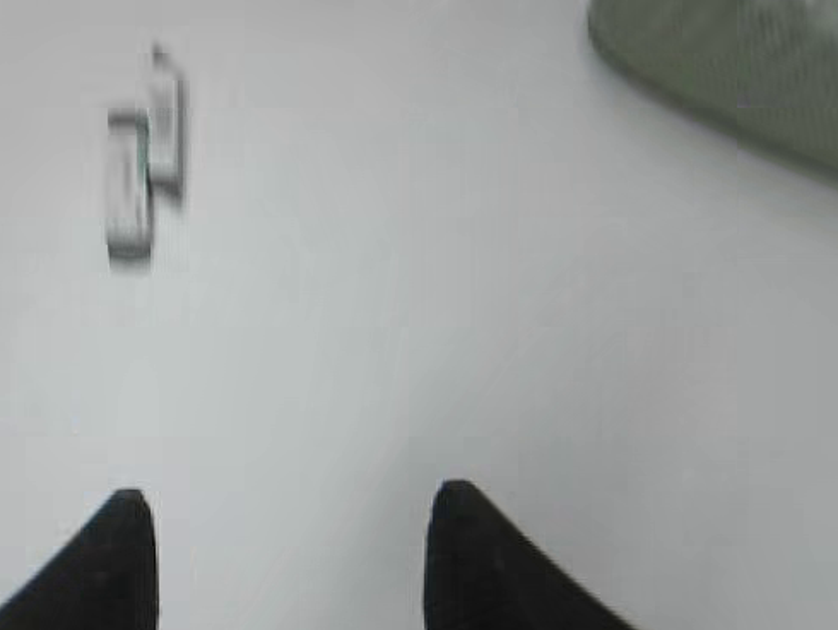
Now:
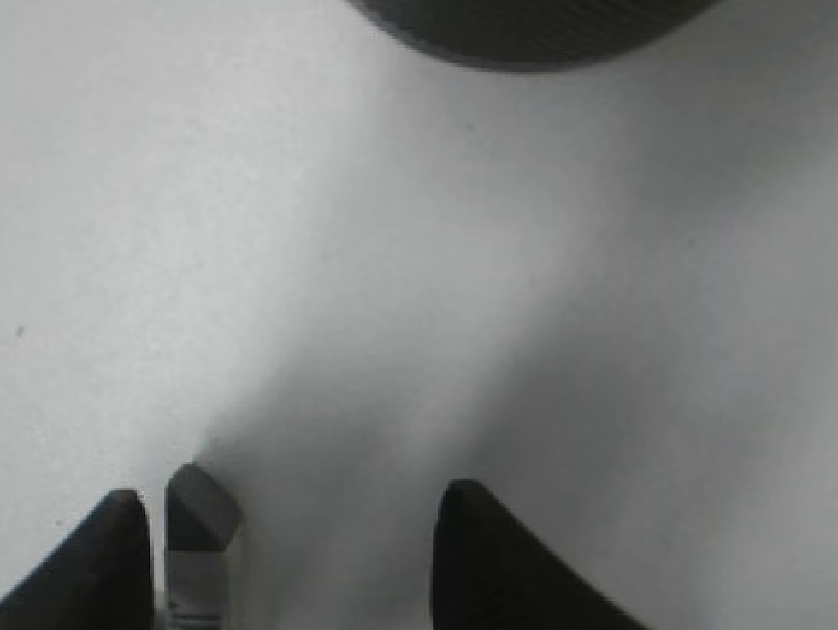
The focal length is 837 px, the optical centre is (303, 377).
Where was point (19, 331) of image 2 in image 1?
out of view
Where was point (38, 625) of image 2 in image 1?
on the gripper
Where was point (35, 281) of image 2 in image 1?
out of view
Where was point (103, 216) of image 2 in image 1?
out of view
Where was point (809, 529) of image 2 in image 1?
[394, 38]
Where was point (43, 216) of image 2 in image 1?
out of view
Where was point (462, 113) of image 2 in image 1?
out of view
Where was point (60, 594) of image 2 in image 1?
on the gripper
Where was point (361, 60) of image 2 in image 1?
out of view
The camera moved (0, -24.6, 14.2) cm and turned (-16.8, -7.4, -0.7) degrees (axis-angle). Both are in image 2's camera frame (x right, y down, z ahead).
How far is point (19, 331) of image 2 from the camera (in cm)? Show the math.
Match in image 1: out of view, so can't triangulate
Depth ≈ 13.4 cm
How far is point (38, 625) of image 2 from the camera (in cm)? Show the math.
Match in image 1: it moves with the camera, so can't triangulate
Depth ≈ 8.3 cm
